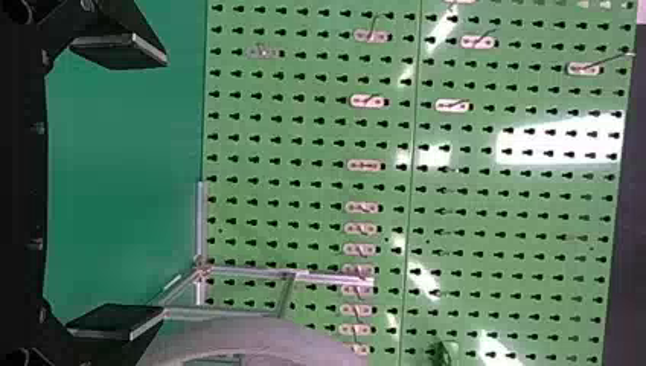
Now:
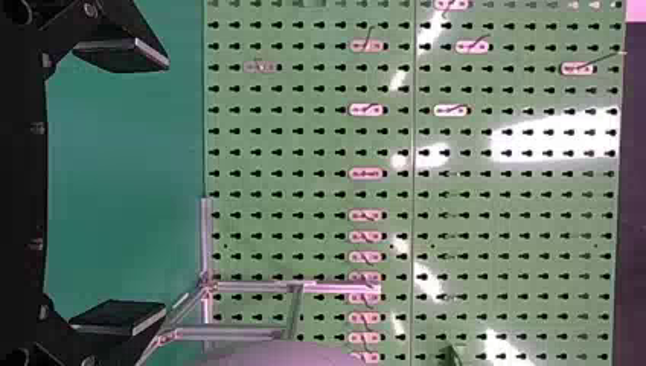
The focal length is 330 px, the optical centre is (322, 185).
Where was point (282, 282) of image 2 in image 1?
[276, 270]
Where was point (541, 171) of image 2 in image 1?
[541, 171]
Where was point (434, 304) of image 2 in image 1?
[427, 299]
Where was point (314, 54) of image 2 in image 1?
[317, 42]
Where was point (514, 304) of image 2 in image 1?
[506, 303]
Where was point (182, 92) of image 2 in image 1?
[182, 74]
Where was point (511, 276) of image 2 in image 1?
[505, 275]
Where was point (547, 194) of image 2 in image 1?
[546, 195]
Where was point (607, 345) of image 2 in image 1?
[597, 348]
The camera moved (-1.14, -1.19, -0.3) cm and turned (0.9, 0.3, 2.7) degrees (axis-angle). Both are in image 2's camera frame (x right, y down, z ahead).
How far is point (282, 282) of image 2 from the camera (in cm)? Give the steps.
Same point in image 1: (276, 270)
Lens distortion: small
Corrected for the turn = (276, 270) rotated by (-0.9, -0.3, -2.7) degrees = (278, 278)
Parallax in x = 278 - 282 = -4 px, too small to triangulate
Depth by eye ~ 77.4 cm
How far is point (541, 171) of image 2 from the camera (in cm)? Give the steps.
Same point in image 1: (541, 171)
Lens distortion: small
Corrected for the turn = (541, 171) rotated by (-0.9, -0.3, -2.7) degrees = (538, 166)
Parallax in y = 166 - 171 = -5 px, too small to triangulate
Depth by eye ~ 77.9 cm
